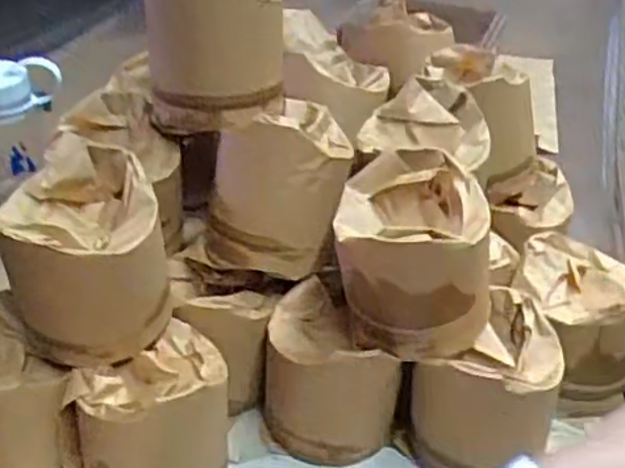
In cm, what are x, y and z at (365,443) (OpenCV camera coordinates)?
(3.9, 15.6, 57.2)

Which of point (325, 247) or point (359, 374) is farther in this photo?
point (325, 247)

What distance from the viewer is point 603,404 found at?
61.7 centimetres

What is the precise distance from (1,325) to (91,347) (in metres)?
0.085

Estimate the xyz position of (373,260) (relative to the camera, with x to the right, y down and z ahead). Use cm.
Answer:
(3.9, 1.7, 49.4)

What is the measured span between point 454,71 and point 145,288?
1.270ft

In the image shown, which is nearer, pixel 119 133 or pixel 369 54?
pixel 119 133

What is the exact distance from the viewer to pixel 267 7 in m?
0.573

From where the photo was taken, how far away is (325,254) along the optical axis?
0.601 m

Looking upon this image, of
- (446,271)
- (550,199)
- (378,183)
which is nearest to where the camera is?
(446,271)

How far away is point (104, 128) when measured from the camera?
0.618 m

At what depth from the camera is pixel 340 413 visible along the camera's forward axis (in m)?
0.553

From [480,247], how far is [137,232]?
221 mm

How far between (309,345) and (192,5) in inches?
10.38

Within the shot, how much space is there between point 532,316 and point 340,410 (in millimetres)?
160

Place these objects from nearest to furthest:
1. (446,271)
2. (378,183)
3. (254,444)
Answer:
(446,271) < (378,183) < (254,444)

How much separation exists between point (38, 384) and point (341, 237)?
0.226m

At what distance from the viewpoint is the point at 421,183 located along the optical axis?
537 mm

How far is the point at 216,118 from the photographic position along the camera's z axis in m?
0.582

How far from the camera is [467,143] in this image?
611 mm

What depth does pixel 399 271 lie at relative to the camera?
0.492 meters

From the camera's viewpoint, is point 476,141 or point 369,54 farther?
point 369,54

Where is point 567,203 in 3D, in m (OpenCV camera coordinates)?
(0.240, -0.029, 0.731)
